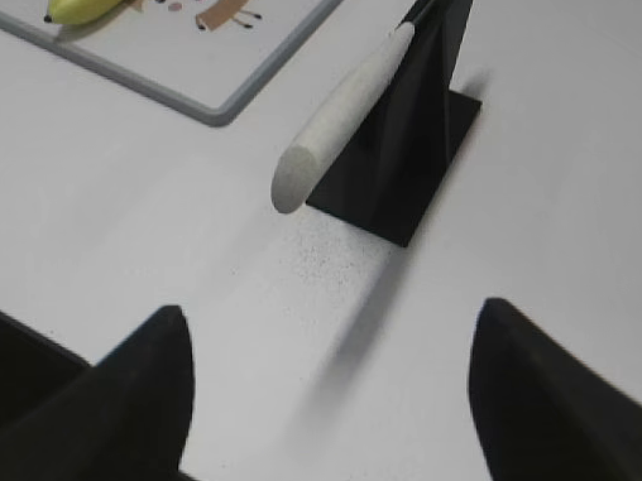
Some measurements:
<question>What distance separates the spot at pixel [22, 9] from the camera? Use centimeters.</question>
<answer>53.0 centimeters.</answer>
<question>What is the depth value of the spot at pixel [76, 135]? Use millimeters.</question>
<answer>461 millimeters.</answer>
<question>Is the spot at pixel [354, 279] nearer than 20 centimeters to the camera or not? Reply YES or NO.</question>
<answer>NO.</answer>
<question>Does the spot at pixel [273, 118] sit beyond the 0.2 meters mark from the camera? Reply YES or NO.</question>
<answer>YES.</answer>
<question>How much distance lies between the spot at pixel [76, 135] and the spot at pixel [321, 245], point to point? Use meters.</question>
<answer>0.201 meters.</answer>
